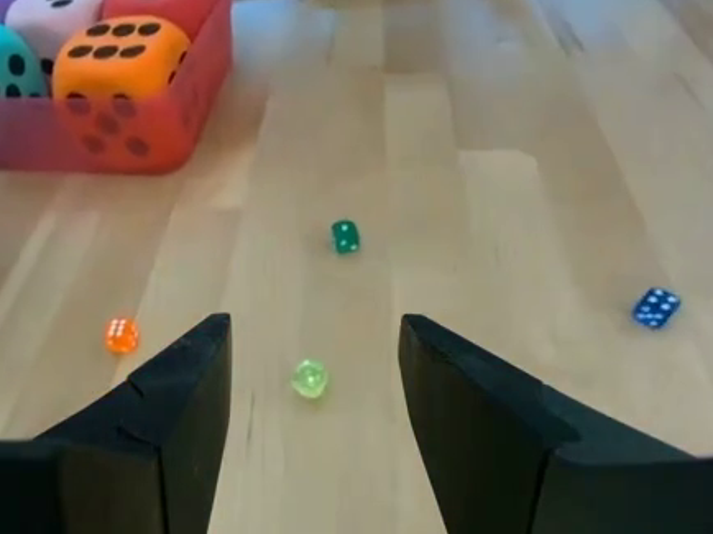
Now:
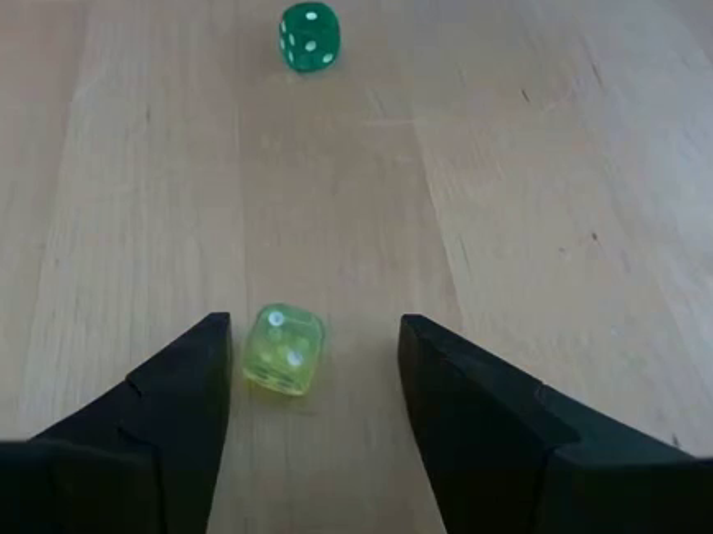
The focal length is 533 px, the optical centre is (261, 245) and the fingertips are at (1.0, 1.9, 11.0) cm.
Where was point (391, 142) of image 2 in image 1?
[381, 291]
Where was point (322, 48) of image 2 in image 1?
[350, 242]
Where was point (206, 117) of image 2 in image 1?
[291, 273]
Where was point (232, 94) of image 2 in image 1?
[305, 263]
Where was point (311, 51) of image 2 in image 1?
[344, 244]
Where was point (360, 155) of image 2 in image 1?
[363, 296]
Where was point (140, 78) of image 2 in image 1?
[262, 251]
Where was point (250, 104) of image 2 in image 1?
[313, 268]
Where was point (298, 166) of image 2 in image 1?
[332, 300]
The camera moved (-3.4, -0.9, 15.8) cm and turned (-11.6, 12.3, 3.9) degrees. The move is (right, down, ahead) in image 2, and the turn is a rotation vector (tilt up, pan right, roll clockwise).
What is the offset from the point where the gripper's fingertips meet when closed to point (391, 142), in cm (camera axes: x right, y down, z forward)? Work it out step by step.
Same point in image 1: (381, 291)
Lens distortion: small
With the camera's turn undone = (381, 291) rotated by (11.6, -12.3, -3.9) degrees = (264, 178)
Disparity in x = 264 - 391 = -127 px
Pixels from centre = 264 - 261 = 3 px
Depth = (focal length * move right - pixels from centre * move ahead) / disparity = (533 * (-3.4) - 3 * 15.8) / (-127) = (-1812.2 - 47.4) / (-127) = -1859.6 / (-127) = 14.6 cm
Right of the camera = (x - centre x) * depth / focal length = (391 - 261) * 14.6 / 533 = 3.6 cm
Down from the camera = (y - centre y) * depth / focal length = (142 - 245) * 14.6 / 533 = -2.8 cm
Offset = (right, down, depth) - fingertips = (3.6, -2.8, 14.6) - (1.0, 1.9, 11.0) = (2.6, -4.7, 3.6) cm
Between the fingers? no
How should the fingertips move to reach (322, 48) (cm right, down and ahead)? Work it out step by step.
Same point in image 1: (350, 242)
Lens distortion: small
With the camera's turn undone = (350, 242) rotated by (11.6, -12.3, -3.9) degrees = (231, 131)
Disparity in x = 231 - 322 = -91 px
Pixels from centre = 231 - 261 = -30 px
Depth = (focal length * move right - pixels from centre * move ahead) / disparity = (533 * (-3.4) - (-30) * 15.8) / (-91) = (-1812.2 - (-474)) / (-91) = -1338.2 / (-91) = 14.7 cm
Right of the camera = (x - centre x) * depth / focal length = (322 - 261) * 14.7 / 533 = 1.7 cm
Down from the camera = (y - centre y) * depth / focal length = (48 - 245) * 14.7 / 533 = -5.4 cm
Offset = (right, down, depth) - fingertips = (1.7, -5.4, 14.7) - (1.0, 1.9, 11.0) = (0.7, -7.3, 3.7) cm
Between the fingers? no
